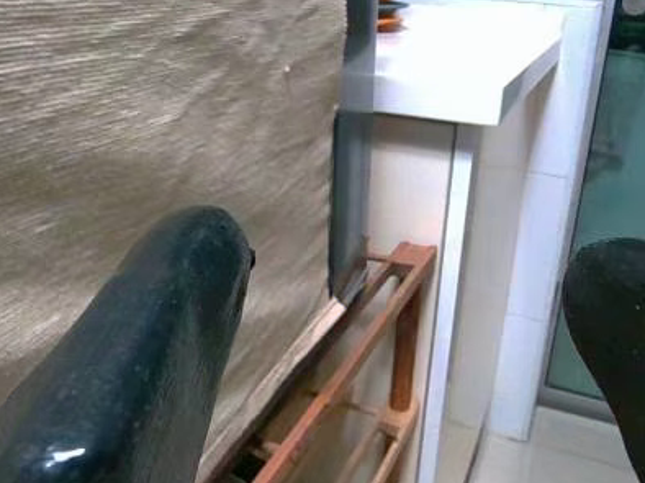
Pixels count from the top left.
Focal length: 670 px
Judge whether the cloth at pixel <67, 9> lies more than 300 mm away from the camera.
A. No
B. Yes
A. No
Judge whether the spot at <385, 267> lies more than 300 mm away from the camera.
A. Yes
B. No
A. Yes
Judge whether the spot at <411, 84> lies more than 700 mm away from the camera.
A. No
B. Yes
A. No
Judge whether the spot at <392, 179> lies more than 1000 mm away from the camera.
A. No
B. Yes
A. No
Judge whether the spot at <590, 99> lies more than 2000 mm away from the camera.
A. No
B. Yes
A. No
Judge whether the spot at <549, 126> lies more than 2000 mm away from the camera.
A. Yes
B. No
B. No
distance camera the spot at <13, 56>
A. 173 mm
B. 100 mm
A. 173 mm
